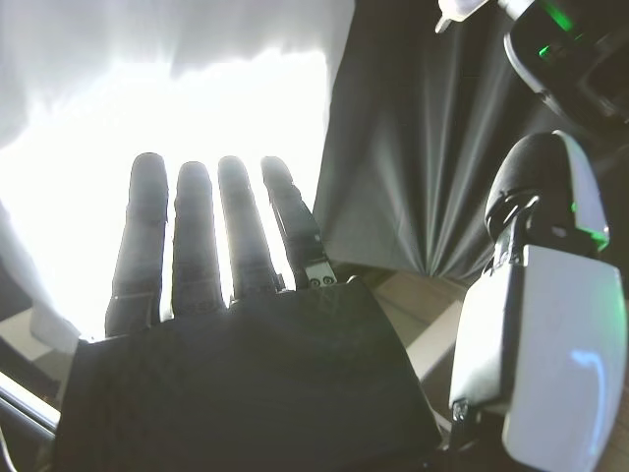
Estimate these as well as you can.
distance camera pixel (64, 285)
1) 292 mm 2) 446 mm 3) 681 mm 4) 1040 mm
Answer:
2) 446 mm
